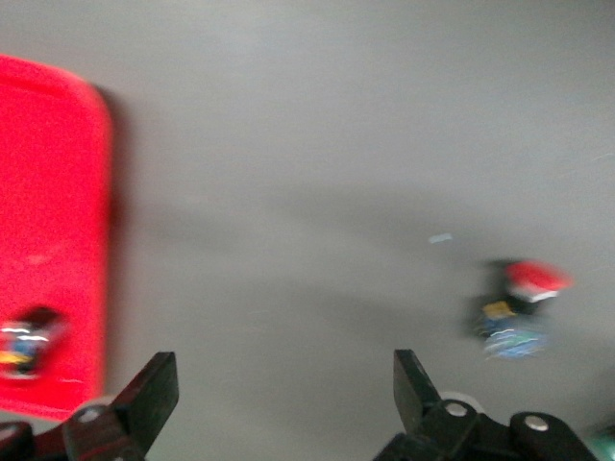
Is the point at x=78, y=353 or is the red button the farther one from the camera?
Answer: the point at x=78, y=353
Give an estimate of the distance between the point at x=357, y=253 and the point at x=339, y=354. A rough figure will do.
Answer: approx. 11 cm
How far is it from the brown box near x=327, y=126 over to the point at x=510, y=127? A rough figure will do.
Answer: I can't see the brown box here.
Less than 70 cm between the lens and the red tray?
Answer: yes
